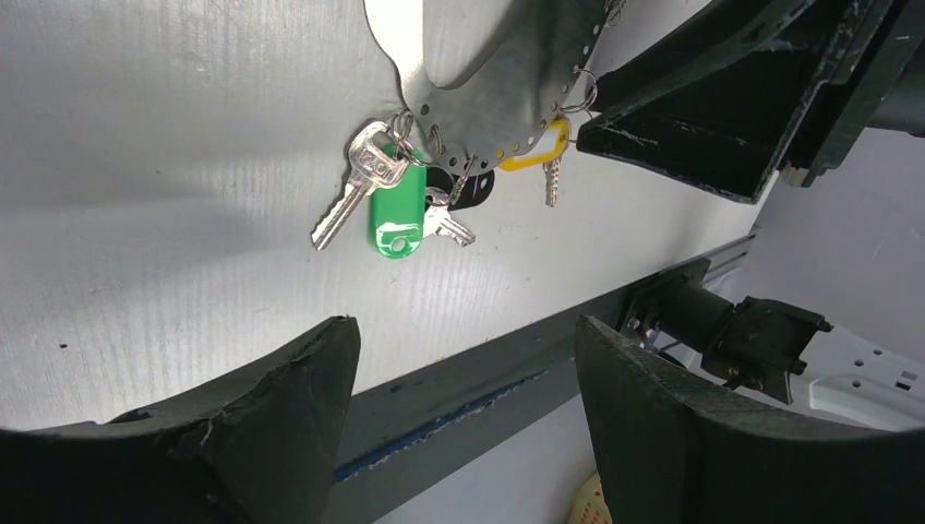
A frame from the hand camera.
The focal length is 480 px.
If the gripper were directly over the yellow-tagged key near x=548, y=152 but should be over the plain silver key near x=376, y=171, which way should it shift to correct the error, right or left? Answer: left
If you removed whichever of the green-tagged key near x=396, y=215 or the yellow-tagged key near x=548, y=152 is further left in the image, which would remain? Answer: the yellow-tagged key
